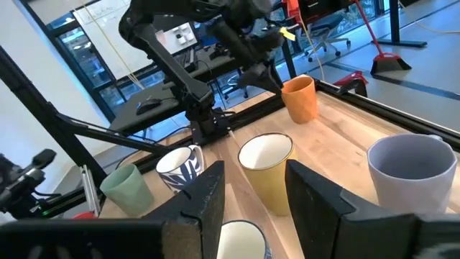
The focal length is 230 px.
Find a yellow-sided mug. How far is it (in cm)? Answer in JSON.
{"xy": [266, 152], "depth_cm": 39.9}
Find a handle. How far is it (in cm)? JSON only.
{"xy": [195, 147], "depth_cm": 53.2}
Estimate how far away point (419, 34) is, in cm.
291.5
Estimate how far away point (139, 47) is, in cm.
62.1
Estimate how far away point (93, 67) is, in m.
3.22
